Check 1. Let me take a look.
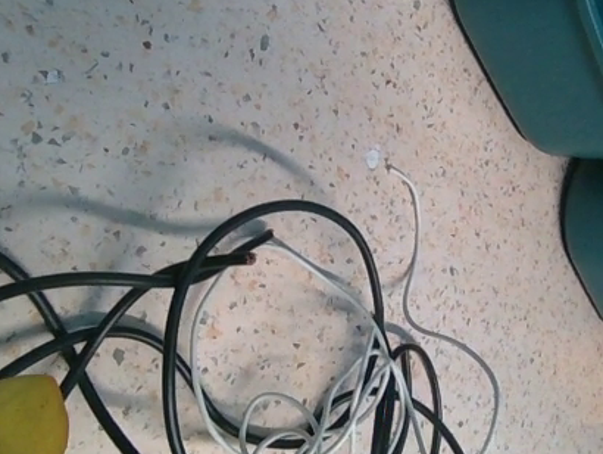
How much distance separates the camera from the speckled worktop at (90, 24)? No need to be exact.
0.15 m
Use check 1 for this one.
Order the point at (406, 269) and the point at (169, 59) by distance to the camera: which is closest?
the point at (169, 59)
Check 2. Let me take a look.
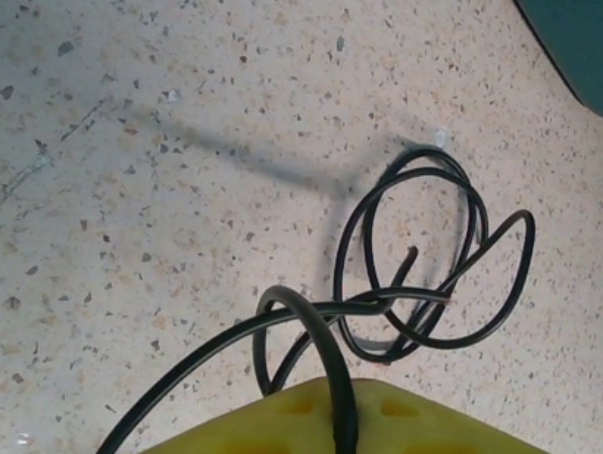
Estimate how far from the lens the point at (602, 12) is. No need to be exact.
0.23 m
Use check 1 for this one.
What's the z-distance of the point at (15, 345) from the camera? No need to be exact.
0.14 m
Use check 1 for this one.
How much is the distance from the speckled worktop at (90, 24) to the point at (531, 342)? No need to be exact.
0.27 m
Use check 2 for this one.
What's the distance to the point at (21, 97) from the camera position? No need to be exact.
0.15 m
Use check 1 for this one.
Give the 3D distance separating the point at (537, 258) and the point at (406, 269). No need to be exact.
0.12 m
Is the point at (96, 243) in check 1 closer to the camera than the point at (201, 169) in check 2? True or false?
true
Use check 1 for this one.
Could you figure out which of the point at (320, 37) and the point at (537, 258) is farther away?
the point at (537, 258)
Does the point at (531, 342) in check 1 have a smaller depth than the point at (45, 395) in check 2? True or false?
false
